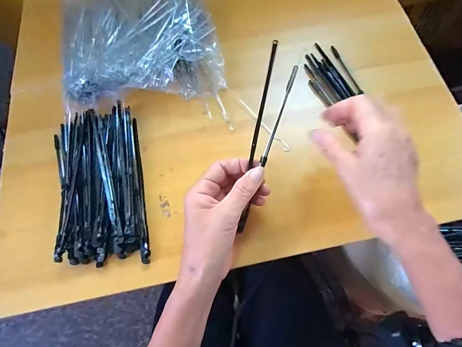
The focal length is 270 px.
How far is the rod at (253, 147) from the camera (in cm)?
26.6
